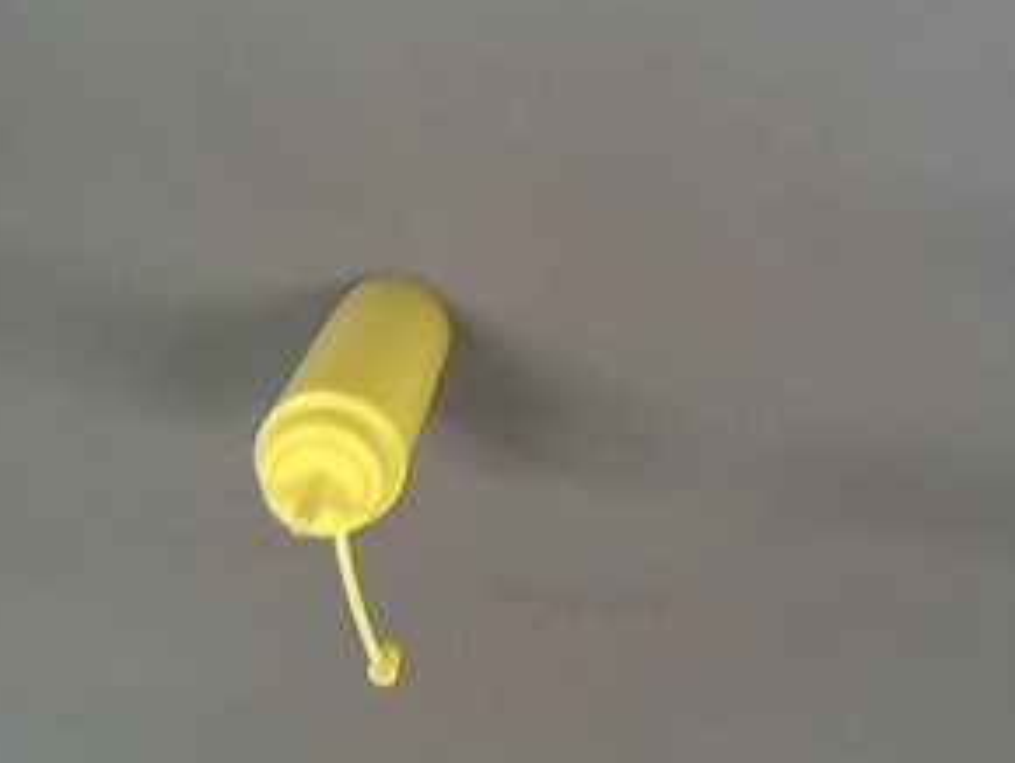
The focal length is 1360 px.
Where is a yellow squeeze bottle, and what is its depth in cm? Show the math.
Pixel: (334, 442)
Endpoints: (256, 460), (402, 483)
Span in the image = sqrt((402 - 256)^2 + (483 - 460)^2) = 148 px
Real span: about 4.5 cm
Distance = focal length * real span / span in the image = 1360 * 4.5 / 148 = 41.4 cm
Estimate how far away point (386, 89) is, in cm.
51.2
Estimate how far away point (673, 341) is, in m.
0.548
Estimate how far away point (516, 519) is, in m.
0.583
